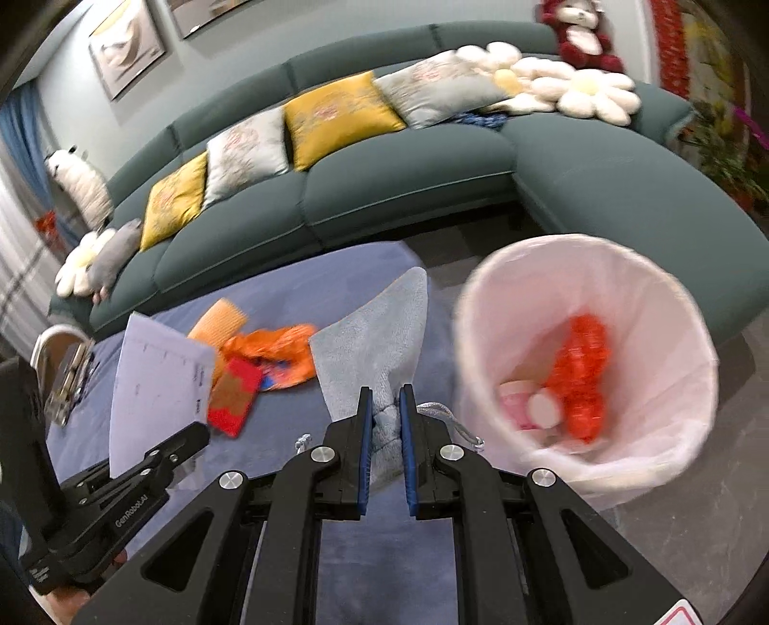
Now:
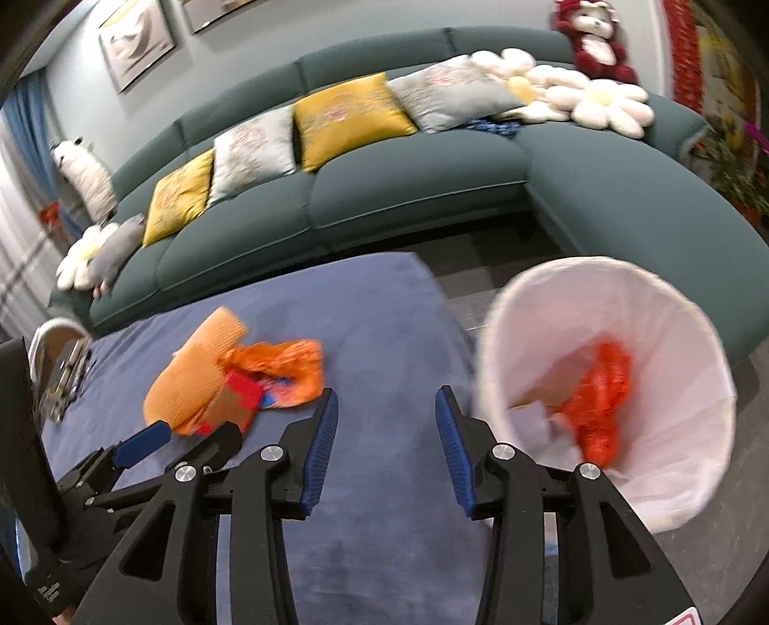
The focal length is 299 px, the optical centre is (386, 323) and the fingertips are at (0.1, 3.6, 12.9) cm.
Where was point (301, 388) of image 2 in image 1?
[299, 369]
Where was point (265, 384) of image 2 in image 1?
[264, 368]
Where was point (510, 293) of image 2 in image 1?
[486, 268]
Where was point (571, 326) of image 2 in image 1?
[551, 302]
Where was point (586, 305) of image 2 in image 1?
[564, 280]
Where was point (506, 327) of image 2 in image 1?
[485, 302]
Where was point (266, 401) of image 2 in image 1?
[266, 384]
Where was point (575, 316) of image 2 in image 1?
[554, 291]
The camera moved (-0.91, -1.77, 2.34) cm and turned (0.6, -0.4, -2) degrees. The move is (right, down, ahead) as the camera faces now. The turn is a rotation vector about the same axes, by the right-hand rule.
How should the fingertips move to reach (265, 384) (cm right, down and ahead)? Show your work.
Match in image 1: (264, 368)
Lens distortion: too large to triangulate
Depth by eye ≈ 33.4 cm
Right of the camera ≈ -14.6 cm
Down from the camera ≈ 7.3 cm
From the fingertips = (right, down, depth) - fingertips = (-14.6, 7.3, 33.4) - (0.1, 3.6, 12.9) = (-14.7, 3.7, 20.5) cm
Between the fingers? no
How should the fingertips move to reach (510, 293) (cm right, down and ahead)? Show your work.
Match in image 1: (486, 268)
Lens distortion: too large to triangulate
Depth by eye ≈ 22.7 cm
Right of the camera ≈ 10.0 cm
Down from the camera ≈ -2.5 cm
From the fingertips = (right, down, depth) - fingertips = (10.0, -2.5, 22.7) - (0.1, 3.6, 12.9) = (9.9, -6.1, 9.8) cm
Between the fingers? no
